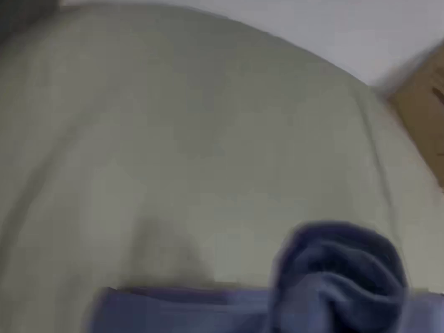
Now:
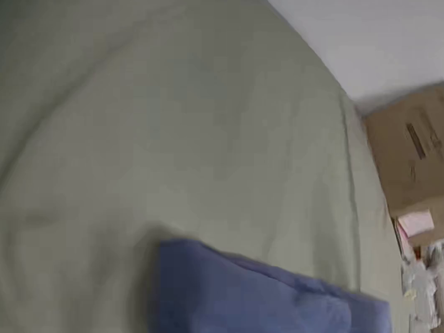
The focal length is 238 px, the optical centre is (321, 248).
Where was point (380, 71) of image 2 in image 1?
[383, 44]
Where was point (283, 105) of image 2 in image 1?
[269, 111]
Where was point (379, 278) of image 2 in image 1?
[438, 268]
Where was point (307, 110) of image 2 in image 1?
[305, 107]
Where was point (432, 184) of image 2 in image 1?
out of view
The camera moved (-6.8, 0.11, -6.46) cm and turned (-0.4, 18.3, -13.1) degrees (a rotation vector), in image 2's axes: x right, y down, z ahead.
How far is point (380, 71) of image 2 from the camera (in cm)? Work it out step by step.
Match in image 1: (383, 44)
Lens distortion: too large to triangulate
Depth by eye ≈ 87.9 cm
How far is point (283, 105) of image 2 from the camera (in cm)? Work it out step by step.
Match in image 1: (269, 111)
Lens distortion: too large to triangulate
Depth by eye ≈ 37.3 cm
